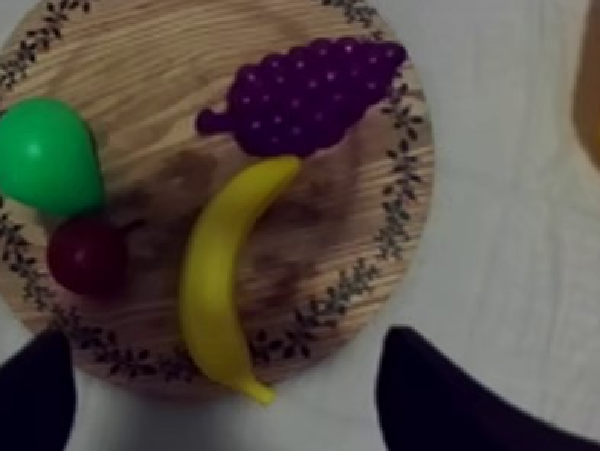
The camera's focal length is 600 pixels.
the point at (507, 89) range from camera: 39.5 cm
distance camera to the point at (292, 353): 35.1 cm
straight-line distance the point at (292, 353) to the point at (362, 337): 4.7 cm
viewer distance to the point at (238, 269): 36.4 cm
